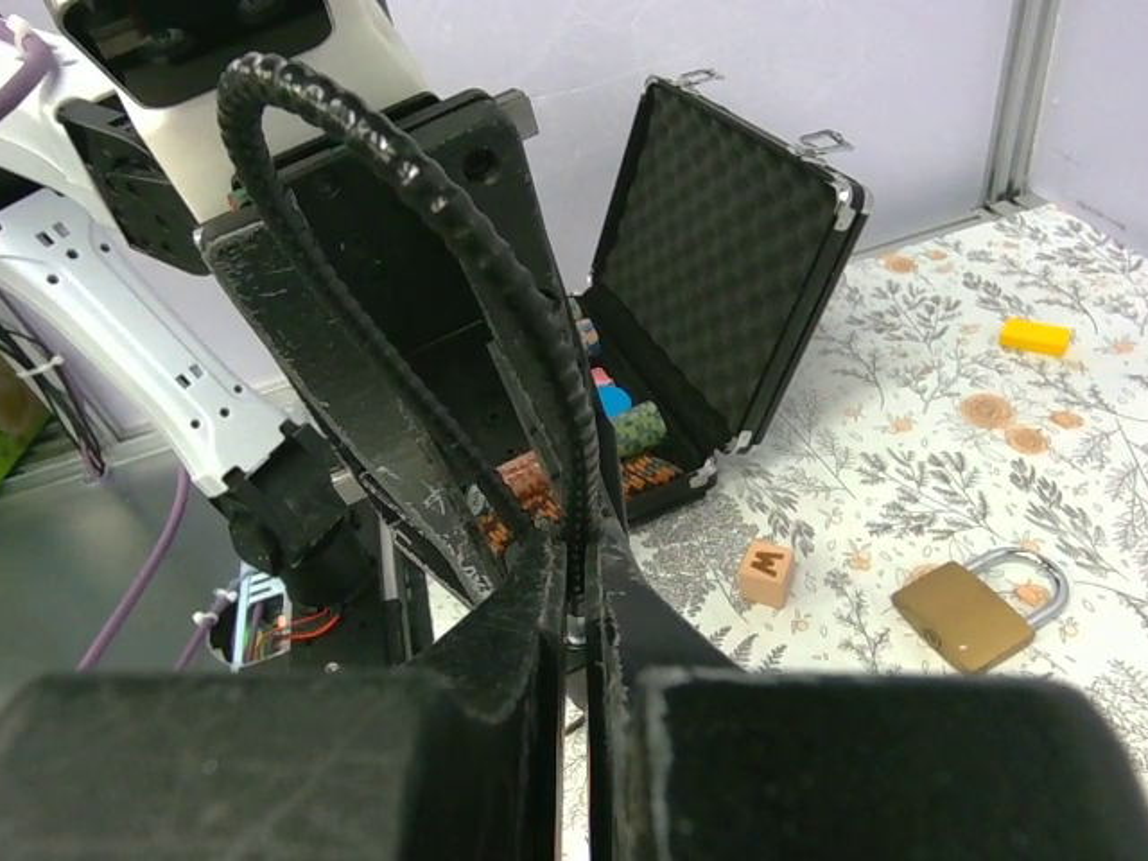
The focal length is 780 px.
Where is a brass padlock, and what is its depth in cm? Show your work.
Position in the image: (956, 610)
Edge pixels: (966, 566), (1014, 652)
Apparent size = √((1014 − 966)² + (652 − 566)²) = 98 px
Actual size ≈ 5.9 cm
Depth = focal length × actual size / apparent size = 780 × 5.9 / 98 = 47.0 cm
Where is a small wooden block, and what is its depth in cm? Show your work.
Position in the image: (766, 569)
Edge pixels: (758, 603), (773, 544)
Apparent size = √((773 − 758)² + (603 − 544)²) = 61 px
Actual size ≈ 4.1 cm
Depth = focal length × actual size / apparent size = 780 × 4.1 / 61 = 52.4 cm
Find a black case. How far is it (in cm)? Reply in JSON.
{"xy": [734, 216], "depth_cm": 59.2}
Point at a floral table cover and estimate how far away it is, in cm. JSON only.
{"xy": [1130, 456], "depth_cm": 55.4}
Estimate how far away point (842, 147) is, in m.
0.806
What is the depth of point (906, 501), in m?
0.564
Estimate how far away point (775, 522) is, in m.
0.571
